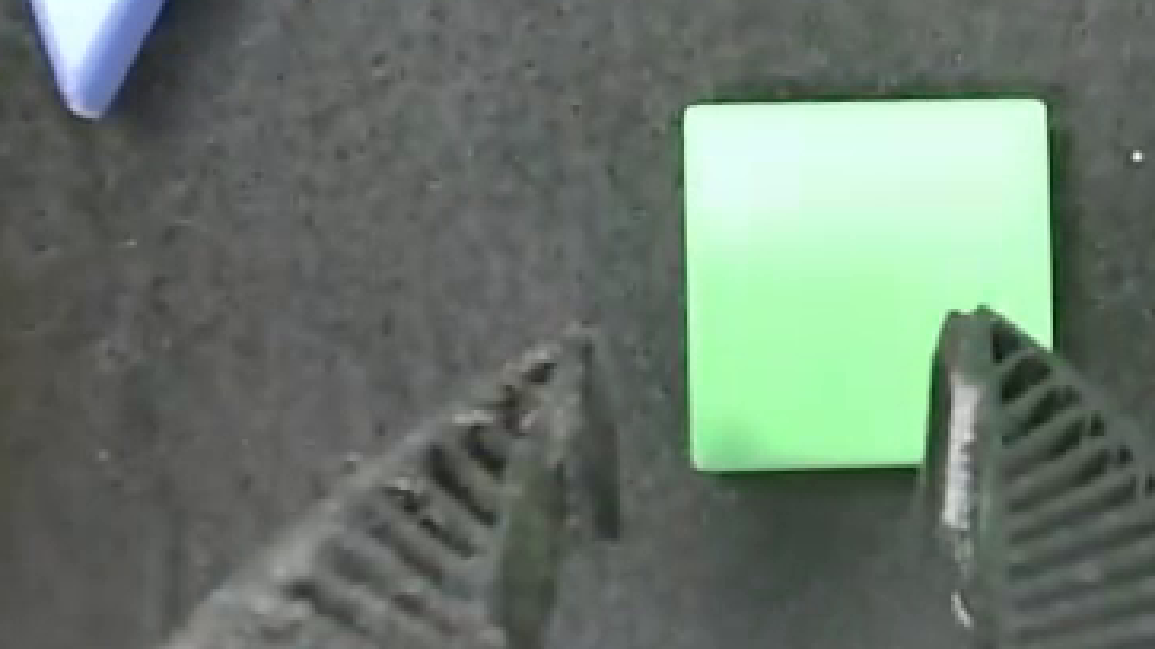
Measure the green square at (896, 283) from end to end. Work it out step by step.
True size ≈ 3.5 cm
Edge pixels: (690, 287), (1053, 281)
Apparent size = √((1053 - 690)² + (287 - 281)²) = 363 px
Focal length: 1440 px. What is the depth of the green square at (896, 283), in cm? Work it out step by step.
Depth = focal length × true size / apparent size = 1440 × 3.5 / 363 = 13.9 cm
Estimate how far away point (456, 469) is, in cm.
10.9
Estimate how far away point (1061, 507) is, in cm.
10.3
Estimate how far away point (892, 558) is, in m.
0.146
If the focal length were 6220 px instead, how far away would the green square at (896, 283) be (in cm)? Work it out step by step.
Depth = focal length × true size / apparent size = 6220 × 3.5 / 363 = 60.0 cm
